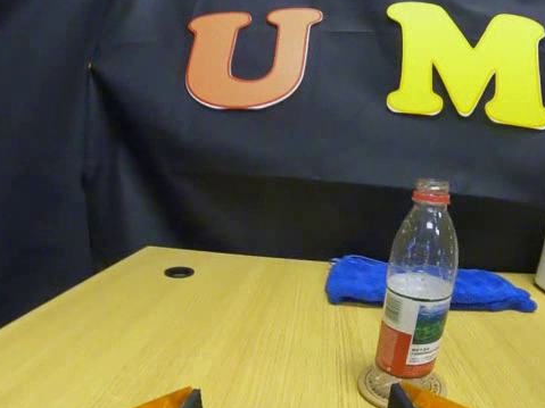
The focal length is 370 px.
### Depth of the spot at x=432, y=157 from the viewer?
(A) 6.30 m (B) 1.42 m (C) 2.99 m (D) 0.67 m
(D) 0.67 m

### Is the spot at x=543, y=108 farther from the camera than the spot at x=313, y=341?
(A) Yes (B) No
(A) Yes

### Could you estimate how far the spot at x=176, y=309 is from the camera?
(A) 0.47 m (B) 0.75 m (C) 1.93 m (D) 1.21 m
(A) 0.47 m

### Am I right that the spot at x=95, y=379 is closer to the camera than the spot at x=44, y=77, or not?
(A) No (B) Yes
(B) Yes

